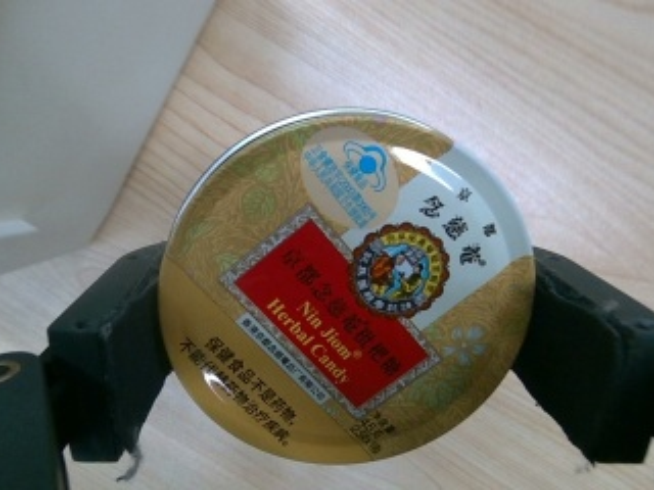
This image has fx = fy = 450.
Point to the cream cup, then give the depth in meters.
no cream cup visible

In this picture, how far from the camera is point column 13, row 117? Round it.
0.10 metres

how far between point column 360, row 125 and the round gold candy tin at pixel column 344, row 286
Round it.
0.03 metres

